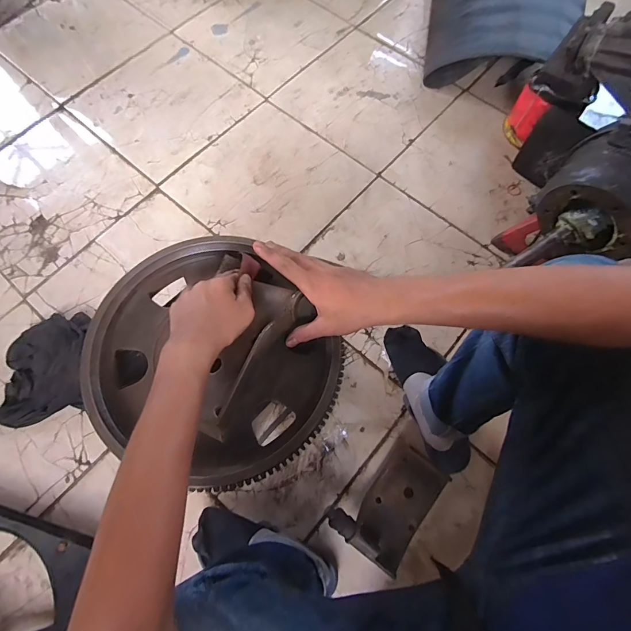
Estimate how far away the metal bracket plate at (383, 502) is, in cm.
68.5
